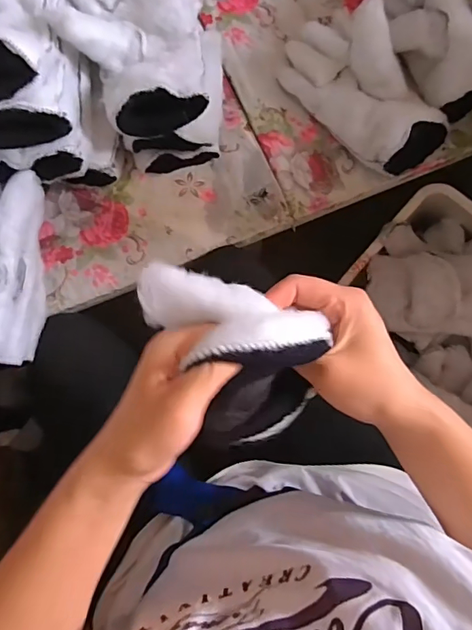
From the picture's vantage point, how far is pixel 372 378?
0.281m

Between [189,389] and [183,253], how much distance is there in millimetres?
355

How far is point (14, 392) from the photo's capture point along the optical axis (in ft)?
2.229

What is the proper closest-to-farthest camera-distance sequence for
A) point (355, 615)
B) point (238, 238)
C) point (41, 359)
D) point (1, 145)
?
point (355, 615) → point (1, 145) → point (238, 238) → point (41, 359)

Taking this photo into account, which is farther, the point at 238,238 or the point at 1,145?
the point at 238,238

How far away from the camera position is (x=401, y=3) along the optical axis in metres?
0.583

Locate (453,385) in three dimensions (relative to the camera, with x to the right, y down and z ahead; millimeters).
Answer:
(297, 93, 641)

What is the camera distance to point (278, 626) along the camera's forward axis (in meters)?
0.259

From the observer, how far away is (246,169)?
1.963 ft

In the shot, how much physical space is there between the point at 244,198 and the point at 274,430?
0.373 metres

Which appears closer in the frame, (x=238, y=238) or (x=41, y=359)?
(x=238, y=238)

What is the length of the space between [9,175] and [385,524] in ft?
1.625

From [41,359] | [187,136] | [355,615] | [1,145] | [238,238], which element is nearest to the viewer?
[355,615]

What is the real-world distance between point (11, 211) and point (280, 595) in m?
0.442

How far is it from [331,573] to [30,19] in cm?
54.6

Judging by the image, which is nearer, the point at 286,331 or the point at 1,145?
the point at 286,331

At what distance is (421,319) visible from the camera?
2.035ft

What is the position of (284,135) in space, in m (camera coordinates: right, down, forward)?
(0.065, -0.246, 0.608)

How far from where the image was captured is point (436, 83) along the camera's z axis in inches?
22.44

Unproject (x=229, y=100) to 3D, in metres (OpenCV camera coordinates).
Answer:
(-0.009, -0.302, 0.621)

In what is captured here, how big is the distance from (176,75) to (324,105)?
0.710 feet

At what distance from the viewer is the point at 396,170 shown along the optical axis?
22.87 inches

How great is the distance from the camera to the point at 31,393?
2.284ft
